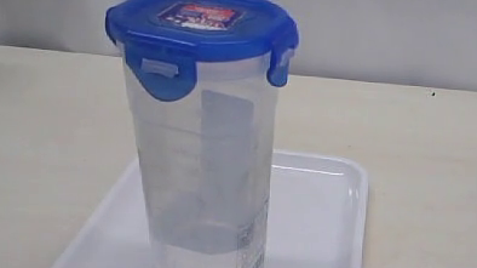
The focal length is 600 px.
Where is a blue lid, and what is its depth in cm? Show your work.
Pixel: (168, 29)
Edges: (124, 50), (296, 27)
Size in pixels = sqrt((296 - 124)^2 + (50 - 27)^2) = 174 px
True size: about 8.1 cm
Depth = focal length * true size / size in pixels = 600 * 8.1 / 174 = 27.9 cm
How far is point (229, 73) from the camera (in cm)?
26.9
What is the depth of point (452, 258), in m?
0.452
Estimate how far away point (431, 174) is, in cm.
55.7
